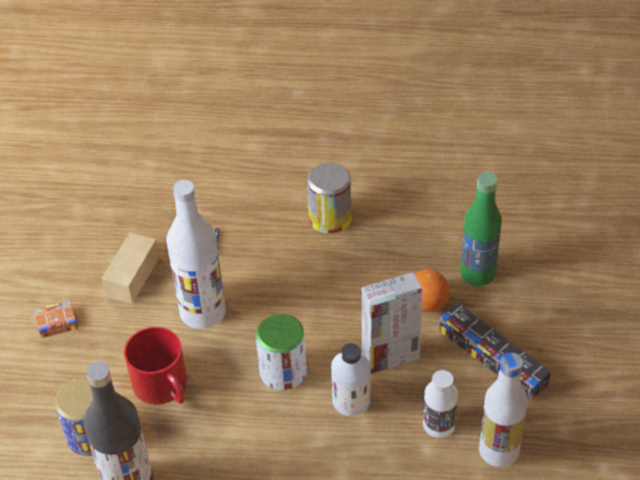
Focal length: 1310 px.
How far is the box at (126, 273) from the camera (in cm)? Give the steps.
Real size ≈ 11.9 cm
Edge pixels: (113, 298), (148, 237)
Size in pixels = √((148 - 113)² + (298 - 237)²) = 70 px
Depth = focal length · real size / size in pixels = 1310 · 11.9 / 70 = 222.7 cm
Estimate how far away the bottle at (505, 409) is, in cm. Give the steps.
Real size ≈ 5.9 cm
Edge pixels: (484, 406), (525, 413)
Size in pixels = √((525 - 484)² + (413 - 406)²) = 42 px
Depth = focal length · real size / size in pixels = 1310 · 5.9 / 42 = 184.0 cm
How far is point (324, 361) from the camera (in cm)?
210.1
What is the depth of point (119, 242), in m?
2.28
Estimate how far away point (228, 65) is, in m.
2.56
